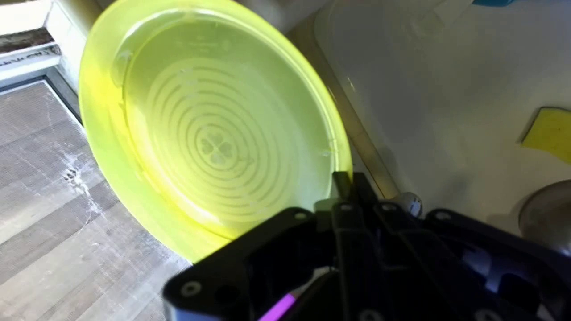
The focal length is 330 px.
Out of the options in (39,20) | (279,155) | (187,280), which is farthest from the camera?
(39,20)

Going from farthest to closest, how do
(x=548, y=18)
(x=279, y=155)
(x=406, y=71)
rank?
(x=406, y=71) → (x=548, y=18) → (x=279, y=155)

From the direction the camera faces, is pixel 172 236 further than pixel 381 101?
No

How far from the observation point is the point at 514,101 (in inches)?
21.36

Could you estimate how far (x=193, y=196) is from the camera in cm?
24.2

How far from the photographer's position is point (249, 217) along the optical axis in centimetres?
23.0

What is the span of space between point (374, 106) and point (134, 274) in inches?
16.93

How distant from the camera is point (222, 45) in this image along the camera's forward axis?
0.569 feet

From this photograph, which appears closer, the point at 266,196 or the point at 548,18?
the point at 266,196

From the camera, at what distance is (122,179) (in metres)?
0.238

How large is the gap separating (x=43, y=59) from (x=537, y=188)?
781 millimetres

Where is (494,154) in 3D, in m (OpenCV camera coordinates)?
(0.376, -0.013, 0.598)

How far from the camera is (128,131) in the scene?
0.230 m

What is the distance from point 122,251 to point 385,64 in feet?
1.653

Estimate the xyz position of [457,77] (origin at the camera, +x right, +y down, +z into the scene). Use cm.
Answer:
(29.0, -14.4, 56.2)

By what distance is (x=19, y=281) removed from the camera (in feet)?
1.094

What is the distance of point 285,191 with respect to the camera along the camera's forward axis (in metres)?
0.211

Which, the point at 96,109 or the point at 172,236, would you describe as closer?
the point at 96,109

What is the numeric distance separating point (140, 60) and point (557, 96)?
601 millimetres

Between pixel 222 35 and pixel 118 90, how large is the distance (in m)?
0.091

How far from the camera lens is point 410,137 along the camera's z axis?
0.647 m

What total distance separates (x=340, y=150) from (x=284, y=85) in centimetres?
4.5

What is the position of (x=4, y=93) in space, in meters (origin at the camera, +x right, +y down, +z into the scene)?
(-0.324, -0.078, 0.374)
